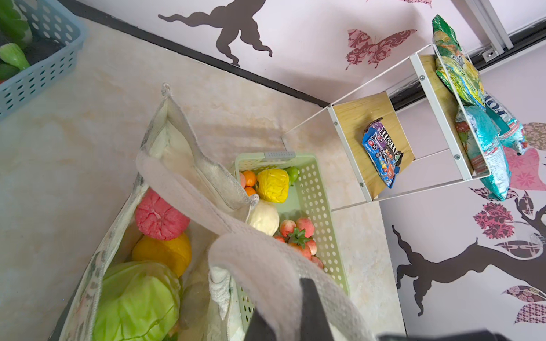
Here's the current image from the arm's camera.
> Tell me the distance from the viewpoint to the point at <463, 122>. Measure in centimetres.
36.2 centimeters.
> how far between the point at <441, 245> and the point at <323, 68>
Measure in centimetres.
59.3 centimeters.
> Taking depth into account, what's the distance between the point at <424, 143> and the point at <344, 22> (centimetres)?
45.6 centimeters.
> The point at <323, 68>: less than 50 centimeters from camera?
No.
> Would the point at <459, 284> be more than 40 centimeters from the camera in this shot?
Yes.
> Distance of the point at <305, 305> from the lens (centimetres)?
7.9 centimeters.
> What is the distance between the point at <459, 284> and the point at <463, 122>, measured point to point (centimetres)?
52.7 centimeters.
> I want to know how far the point at <344, 22> is from the camera. Measure in centimetres.
53.5 centimeters.
